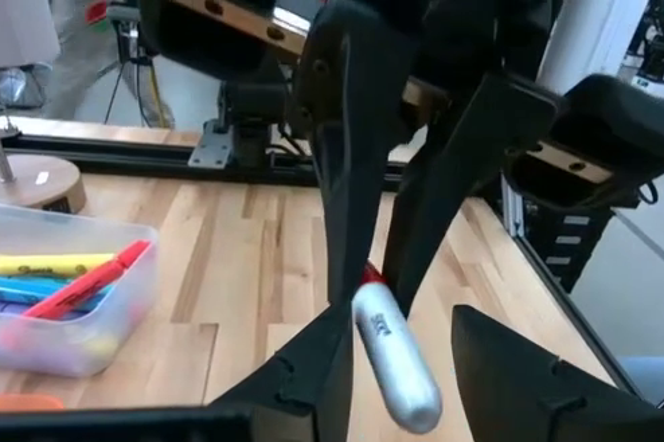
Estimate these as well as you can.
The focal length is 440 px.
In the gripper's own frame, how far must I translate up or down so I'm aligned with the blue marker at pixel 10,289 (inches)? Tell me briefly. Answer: It's 3.9 inches down.
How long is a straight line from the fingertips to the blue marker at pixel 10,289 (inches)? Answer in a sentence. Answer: The gap from the gripper tips to the blue marker at pixel 10,289 is around 15.2 inches.
